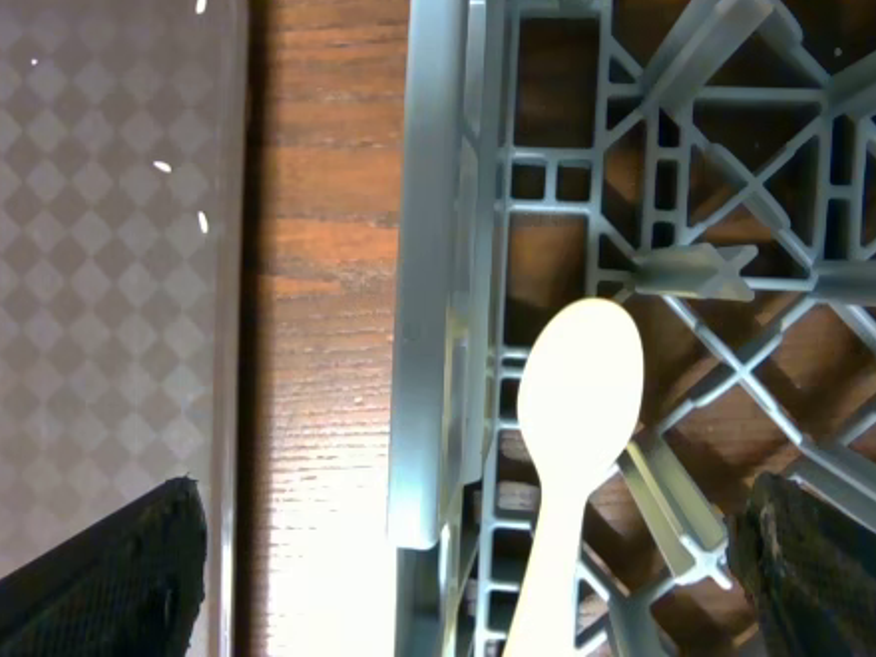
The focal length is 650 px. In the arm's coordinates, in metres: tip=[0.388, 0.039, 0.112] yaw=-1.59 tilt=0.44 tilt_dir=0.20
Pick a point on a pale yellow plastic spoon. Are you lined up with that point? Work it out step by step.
Pale yellow plastic spoon: pixel (584, 367)
Where the gripper would land: (489, 436)
Offset right in the picture ≈ 0.025 m
Offset up in the picture ≈ 0.015 m
Picture right, in the arm's axes = (cos(yaw), sin(yaw)) = (cos(-1.59), sin(-1.59)) = (-0.019, -1.000)
Picture up, in the arm's axes = (-sin(yaw), cos(yaw)) = (1.000, -0.019)
Move = offset right · picture right + offset up · picture up = 0.025 · (-0.019, -1.000) + 0.015 · (1.000, -0.019) = (0.015, -0.025) m
New position = tip + move = (0.388, 0.039) + (0.015, -0.025) = (0.403, 0.014) m
Length of the move = √(0.015² + (-0.025)²) = 0.029 m
Lined up (within 0.02 m)? 0.029 ≥ 0.02, so no
